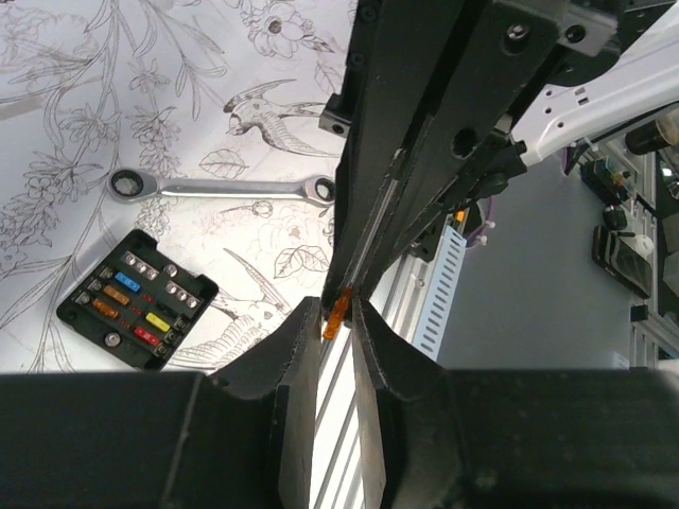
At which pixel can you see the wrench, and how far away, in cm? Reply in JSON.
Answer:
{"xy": [223, 189], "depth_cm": 41.0}

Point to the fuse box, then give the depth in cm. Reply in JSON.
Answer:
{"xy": [139, 300], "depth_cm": 32.7}

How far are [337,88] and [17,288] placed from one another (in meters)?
0.405

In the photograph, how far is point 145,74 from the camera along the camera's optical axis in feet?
1.340

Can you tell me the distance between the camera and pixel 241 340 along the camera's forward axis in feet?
1.259

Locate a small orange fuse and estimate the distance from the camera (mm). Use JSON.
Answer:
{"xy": [333, 318], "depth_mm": 155}

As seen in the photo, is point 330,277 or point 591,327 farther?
point 591,327

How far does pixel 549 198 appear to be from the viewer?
680mm

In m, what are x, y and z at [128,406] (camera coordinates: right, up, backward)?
(-0.017, -0.012, -0.033)

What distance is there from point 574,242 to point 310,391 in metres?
0.704

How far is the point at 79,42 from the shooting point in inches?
15.14

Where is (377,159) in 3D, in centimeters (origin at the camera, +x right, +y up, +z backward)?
(1.3, 3.3, -14.1)

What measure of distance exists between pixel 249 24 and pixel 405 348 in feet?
1.663

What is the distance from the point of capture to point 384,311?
467 mm

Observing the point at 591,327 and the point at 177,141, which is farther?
the point at 591,327

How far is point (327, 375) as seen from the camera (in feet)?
1.363

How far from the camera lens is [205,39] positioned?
45.3 cm

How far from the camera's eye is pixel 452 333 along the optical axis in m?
0.502

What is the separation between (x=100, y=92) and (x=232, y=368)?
1.310 ft

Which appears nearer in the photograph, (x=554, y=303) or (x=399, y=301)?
(x=399, y=301)
